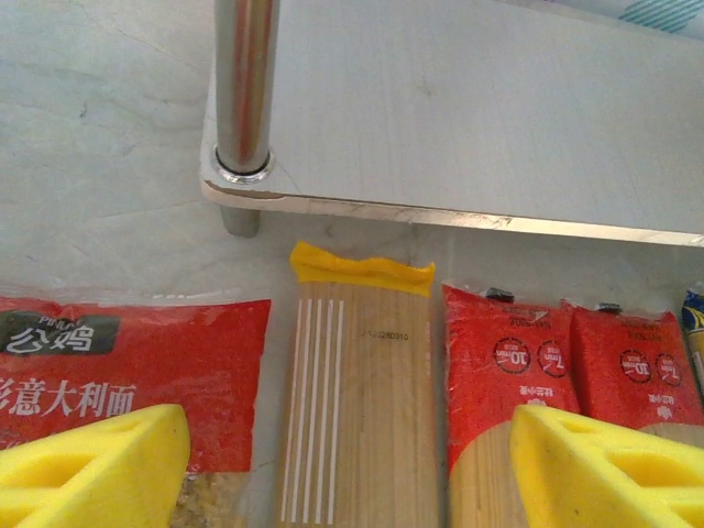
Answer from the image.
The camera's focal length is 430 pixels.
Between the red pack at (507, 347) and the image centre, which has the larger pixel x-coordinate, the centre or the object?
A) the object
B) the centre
A
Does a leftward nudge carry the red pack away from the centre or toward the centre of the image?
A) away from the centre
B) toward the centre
B
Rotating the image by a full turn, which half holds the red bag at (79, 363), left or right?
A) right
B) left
B
